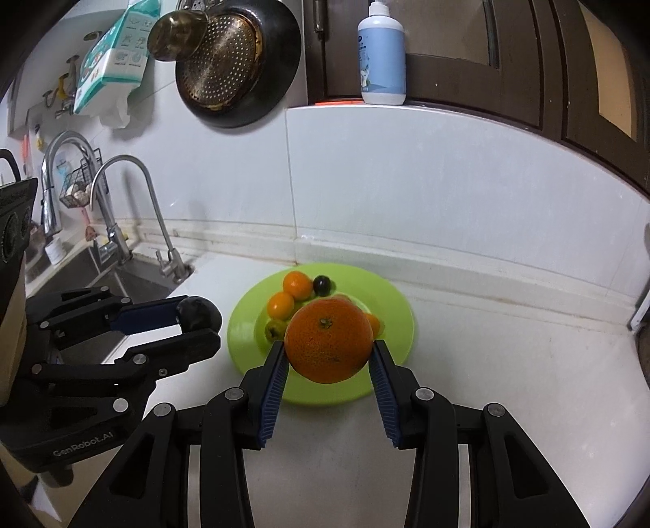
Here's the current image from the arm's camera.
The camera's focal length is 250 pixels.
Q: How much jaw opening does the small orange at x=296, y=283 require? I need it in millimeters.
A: around 41 mm
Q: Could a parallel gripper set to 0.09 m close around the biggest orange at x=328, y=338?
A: yep
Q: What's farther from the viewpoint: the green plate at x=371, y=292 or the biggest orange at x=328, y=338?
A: the green plate
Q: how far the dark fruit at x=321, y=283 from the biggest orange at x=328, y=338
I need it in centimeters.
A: around 23.3 cm
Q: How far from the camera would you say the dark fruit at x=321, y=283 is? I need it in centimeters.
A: around 32.9 cm
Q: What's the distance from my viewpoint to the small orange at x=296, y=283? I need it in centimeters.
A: around 31.5 cm
